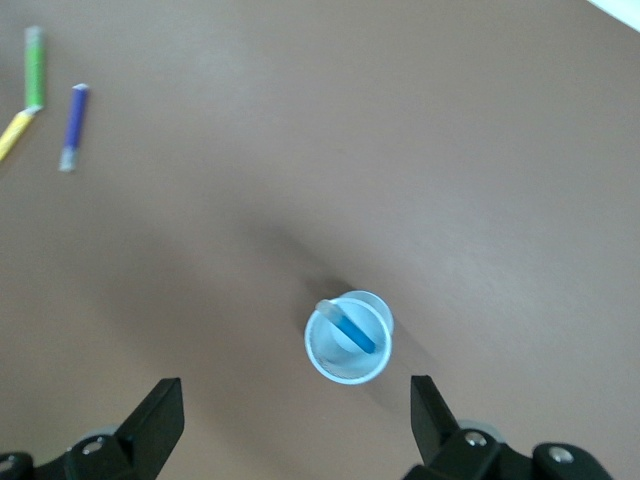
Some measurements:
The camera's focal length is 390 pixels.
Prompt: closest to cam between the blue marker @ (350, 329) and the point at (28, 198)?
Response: the blue marker @ (350, 329)

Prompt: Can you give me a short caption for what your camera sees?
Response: A robot's black gripper fingers reach toward a light blue cup, with colourful marker-like sticks lying off to one side.

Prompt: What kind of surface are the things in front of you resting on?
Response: A plain, smooth brownish-grey surface

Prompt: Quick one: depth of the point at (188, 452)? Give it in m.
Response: around 0.541 metres

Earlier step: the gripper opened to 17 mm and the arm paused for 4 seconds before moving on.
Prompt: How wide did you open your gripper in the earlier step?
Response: I opened my gripper to 17 mm.

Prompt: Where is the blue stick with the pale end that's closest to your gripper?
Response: It is inside the light blue cup.

